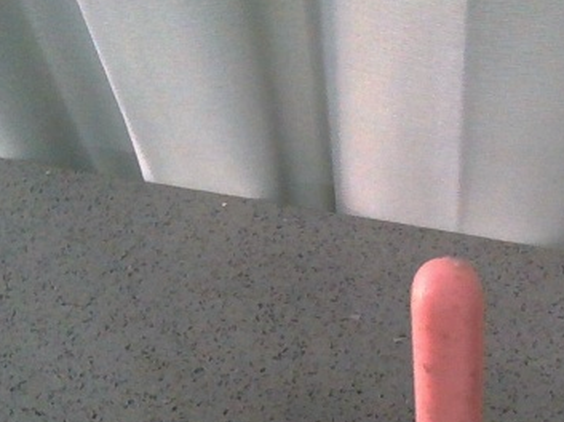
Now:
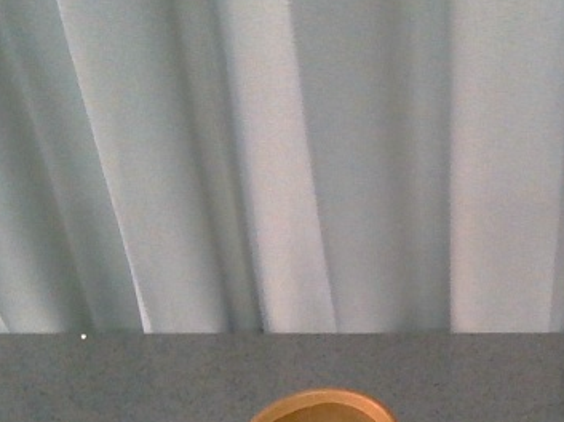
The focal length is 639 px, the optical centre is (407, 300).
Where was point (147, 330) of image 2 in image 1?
[149, 178]
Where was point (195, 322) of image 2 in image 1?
[226, 182]
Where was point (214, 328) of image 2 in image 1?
[256, 193]
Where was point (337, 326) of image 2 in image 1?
[460, 225]
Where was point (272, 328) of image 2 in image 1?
[348, 208]
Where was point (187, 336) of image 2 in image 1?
[208, 201]
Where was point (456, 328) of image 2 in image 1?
out of view
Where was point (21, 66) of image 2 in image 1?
out of view
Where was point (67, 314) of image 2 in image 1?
[30, 128]
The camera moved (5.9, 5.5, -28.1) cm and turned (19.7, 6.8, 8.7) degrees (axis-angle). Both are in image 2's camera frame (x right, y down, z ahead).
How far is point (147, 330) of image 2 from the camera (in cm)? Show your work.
In image 1: (149, 178)
Lens distortion: small
Without the rotation = (149, 178) rotated by (-19.7, -6.8, -8.7) degrees = (55, 448)
Disparity in y = 448 - 330 = 118 px
Pixels from centre = 448 - 300 = 148 px
Depth = (focal length · move down - pixels from centre · move ahead) / disparity = (639 · 5.5 - 148 · (-28.1)) / 118 = (3514.5 - (-4158.8)) / 118 = 7673.3 / 118 = 65.0 cm
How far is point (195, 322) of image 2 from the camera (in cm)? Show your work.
In image 1: (226, 182)
Lens distortion: small
Without the rotation = (226, 182) rotated by (-19.7, -6.8, -8.7) degrees = (140, 439)
Disparity in y = 439 - 322 = 117 px
Pixels from centre = 439 - 300 = 139 px
Depth = (focal length · move down - pixels from centre · move ahead) / disparity = (639 · 5.5 - 139 · (-28.1)) / 117 = (3514.5 - (-3905.9)) / 117 = 7420.4 / 117 = 63.4 cm
